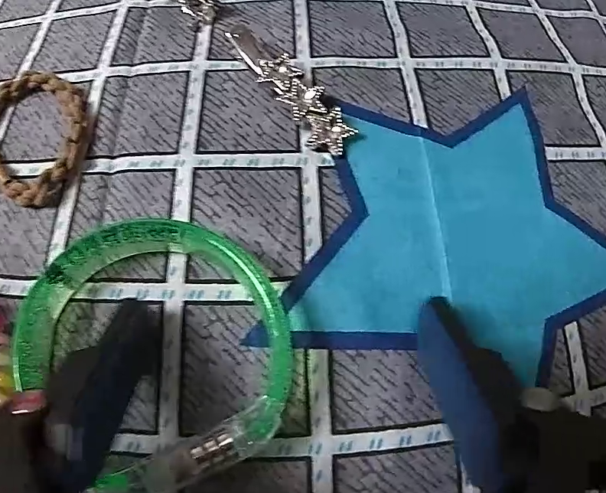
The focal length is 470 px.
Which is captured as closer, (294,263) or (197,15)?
(294,263)

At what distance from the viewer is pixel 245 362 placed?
121 mm

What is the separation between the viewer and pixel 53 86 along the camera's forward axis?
0.494ft

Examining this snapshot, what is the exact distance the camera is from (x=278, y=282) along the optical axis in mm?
129

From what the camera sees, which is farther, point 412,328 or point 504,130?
point 504,130

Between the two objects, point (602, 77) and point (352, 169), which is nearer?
point (352, 169)

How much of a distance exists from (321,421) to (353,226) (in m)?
0.06

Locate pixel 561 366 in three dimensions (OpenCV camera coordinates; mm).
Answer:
(76, 37, 122)

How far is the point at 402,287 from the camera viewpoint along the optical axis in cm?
13.1

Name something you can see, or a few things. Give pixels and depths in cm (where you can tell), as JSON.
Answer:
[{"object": "green bangle", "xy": [158, 354]}, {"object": "blue paper star", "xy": [456, 232], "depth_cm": 13.8}, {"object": "braided tan bracelet", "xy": [35, 140]}, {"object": "silver star clip", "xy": [303, 102], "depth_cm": 14.8}]

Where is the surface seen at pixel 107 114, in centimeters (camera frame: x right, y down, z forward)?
(-6.9, -4.5, 15.1)

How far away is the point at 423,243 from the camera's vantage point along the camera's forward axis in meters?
0.14

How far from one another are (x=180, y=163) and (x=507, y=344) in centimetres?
11.3

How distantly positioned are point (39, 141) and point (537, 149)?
0.587 feet

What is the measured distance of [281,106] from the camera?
0.509 feet

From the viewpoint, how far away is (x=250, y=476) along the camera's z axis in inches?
4.28

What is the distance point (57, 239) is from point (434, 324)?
0.11 metres

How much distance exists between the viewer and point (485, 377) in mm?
87
